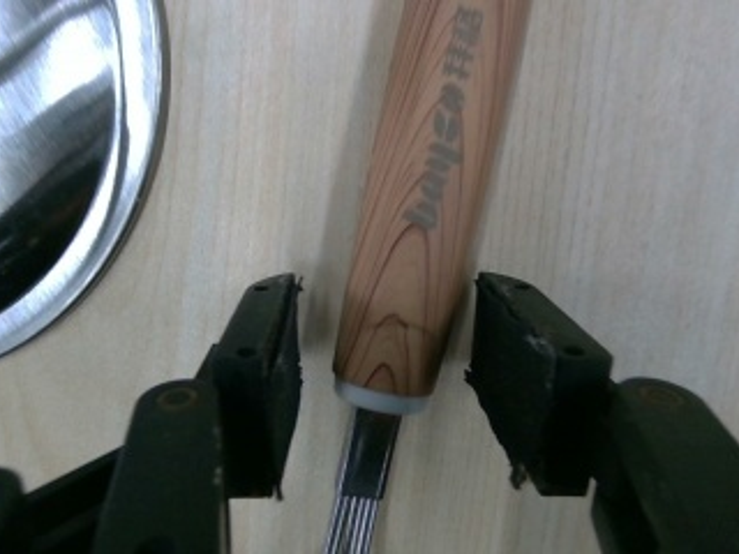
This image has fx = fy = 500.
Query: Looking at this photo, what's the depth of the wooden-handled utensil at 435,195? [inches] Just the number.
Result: 3.7
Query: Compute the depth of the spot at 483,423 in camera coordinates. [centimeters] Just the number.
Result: 11.8
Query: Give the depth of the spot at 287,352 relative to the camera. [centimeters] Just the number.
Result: 8.4
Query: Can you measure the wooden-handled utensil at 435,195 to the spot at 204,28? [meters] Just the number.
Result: 0.063
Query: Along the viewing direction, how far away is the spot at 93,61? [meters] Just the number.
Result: 0.104
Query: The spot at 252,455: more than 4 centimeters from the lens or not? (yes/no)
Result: Yes
